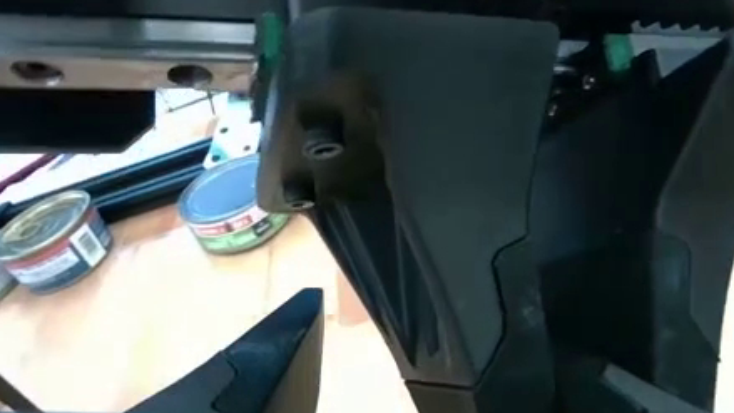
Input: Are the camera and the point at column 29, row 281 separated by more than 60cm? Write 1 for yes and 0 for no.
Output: 0
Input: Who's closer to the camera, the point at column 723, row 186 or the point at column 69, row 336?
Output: Measured from the camera, the closer of the point at column 723, row 186 and the point at column 69, row 336 is the point at column 723, row 186.
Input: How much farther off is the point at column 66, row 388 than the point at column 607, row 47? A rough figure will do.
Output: The depth of the point at column 66, row 388 exceeds that of the point at column 607, row 47 by 22cm.
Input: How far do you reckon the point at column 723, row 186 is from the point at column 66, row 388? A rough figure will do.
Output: The estimated distance from the point at column 66, row 388 to the point at column 723, row 186 is 34cm.
